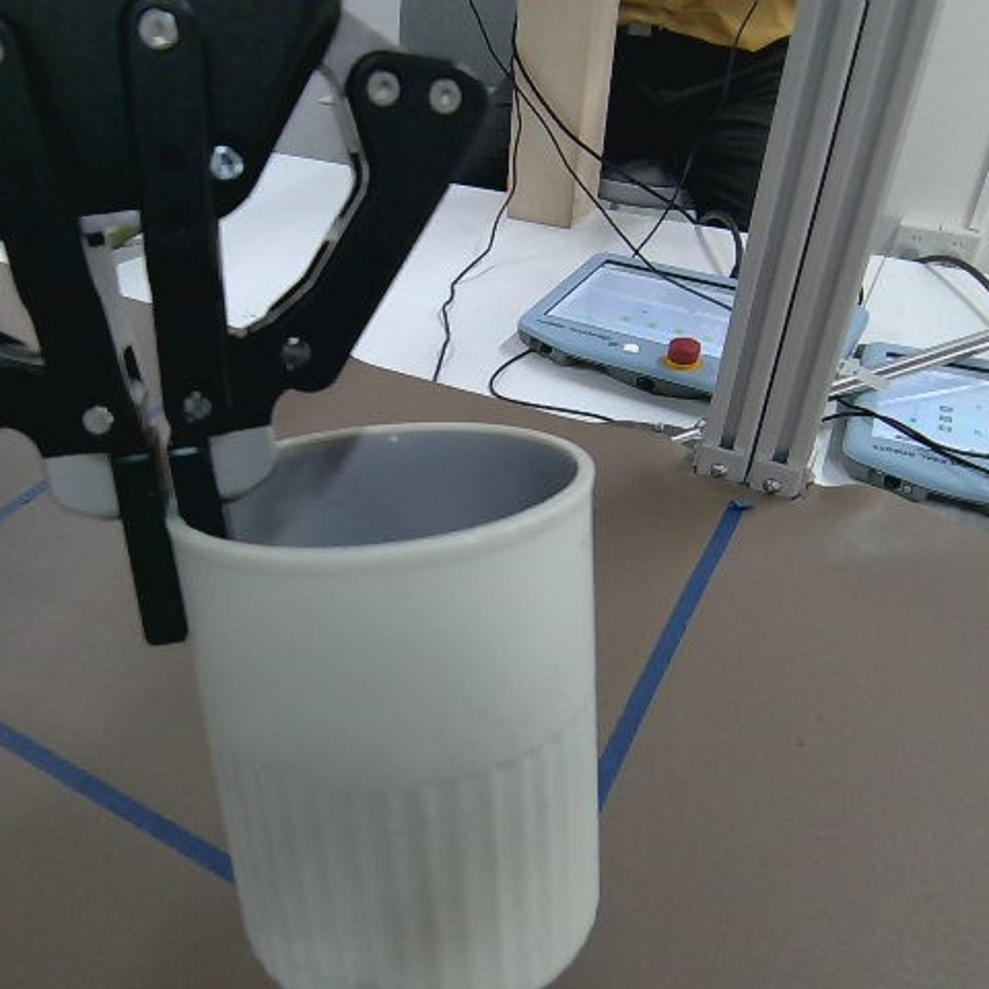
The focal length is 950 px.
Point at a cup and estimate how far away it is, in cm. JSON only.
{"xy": [390, 612], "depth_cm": 14.8}
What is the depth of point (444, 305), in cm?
107.0
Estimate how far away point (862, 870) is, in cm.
39.1
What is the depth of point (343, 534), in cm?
20.1
